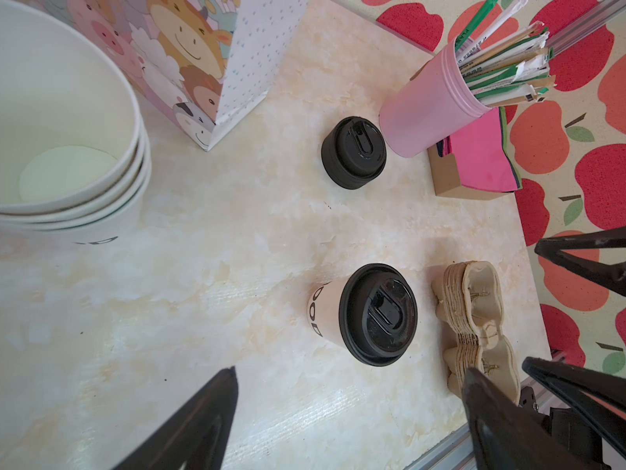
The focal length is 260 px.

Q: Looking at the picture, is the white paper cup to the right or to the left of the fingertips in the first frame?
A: left
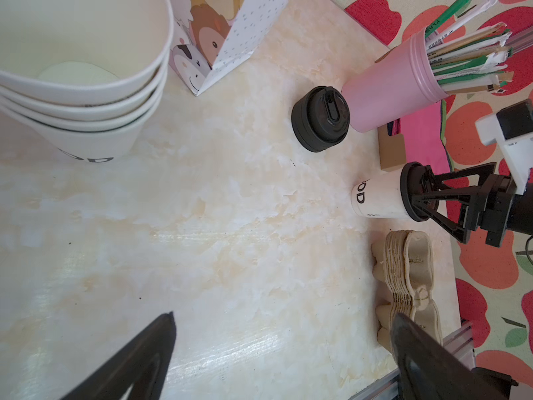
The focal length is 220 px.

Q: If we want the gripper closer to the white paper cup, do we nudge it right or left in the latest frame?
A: right
